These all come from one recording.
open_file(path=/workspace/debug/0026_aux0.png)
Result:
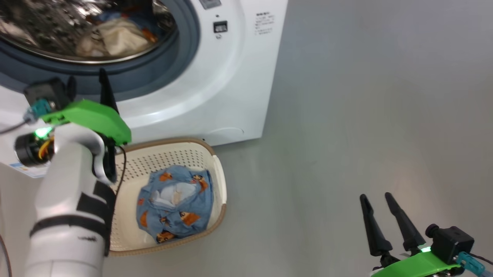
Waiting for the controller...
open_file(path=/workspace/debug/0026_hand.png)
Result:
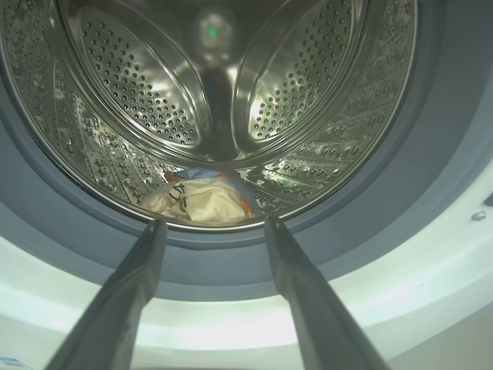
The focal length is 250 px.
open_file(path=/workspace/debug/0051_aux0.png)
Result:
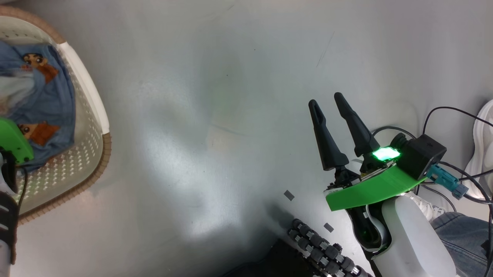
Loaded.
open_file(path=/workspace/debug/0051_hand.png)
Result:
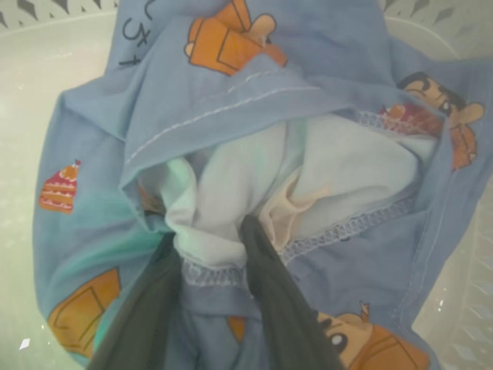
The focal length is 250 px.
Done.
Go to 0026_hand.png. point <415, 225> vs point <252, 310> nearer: point <415, 225>
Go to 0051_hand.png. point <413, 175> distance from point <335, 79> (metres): 0.046
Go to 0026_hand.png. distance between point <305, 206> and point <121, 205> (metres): 0.185
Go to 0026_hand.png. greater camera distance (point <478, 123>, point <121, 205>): point <121, 205>
